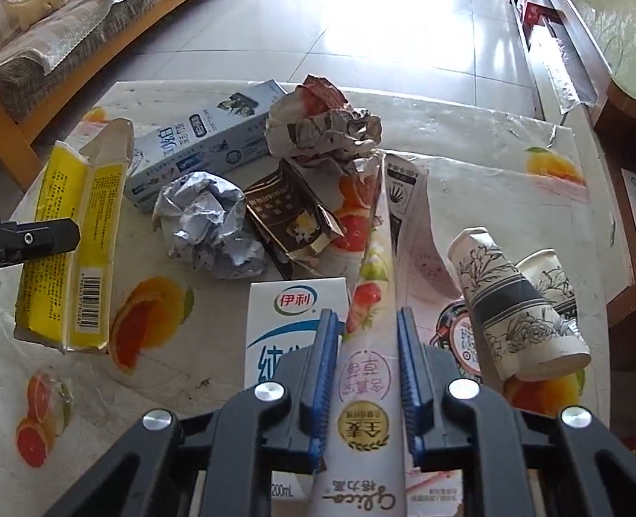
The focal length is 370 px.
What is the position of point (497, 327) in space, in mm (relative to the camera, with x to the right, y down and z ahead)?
(87, 36, 166)

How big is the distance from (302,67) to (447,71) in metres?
0.494

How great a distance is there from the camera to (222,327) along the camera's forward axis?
22.1cm

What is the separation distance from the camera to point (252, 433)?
0.224 feet

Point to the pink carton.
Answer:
[368,391]

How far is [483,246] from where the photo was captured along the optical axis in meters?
0.180

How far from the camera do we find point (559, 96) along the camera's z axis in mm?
604

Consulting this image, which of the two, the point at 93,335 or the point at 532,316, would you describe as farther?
the point at 93,335

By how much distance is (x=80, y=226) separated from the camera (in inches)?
7.45

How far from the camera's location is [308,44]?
1223 millimetres

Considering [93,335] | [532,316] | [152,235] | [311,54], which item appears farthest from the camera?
[311,54]

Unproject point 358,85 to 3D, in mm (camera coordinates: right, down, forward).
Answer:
(115, -532, 1055)

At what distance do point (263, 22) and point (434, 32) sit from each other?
2.390 feet

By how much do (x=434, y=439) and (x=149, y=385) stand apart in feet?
0.631

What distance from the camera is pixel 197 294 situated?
0.234 metres

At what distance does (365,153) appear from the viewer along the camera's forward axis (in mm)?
251

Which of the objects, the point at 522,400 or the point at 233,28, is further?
the point at 233,28

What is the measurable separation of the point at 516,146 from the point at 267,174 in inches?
8.22
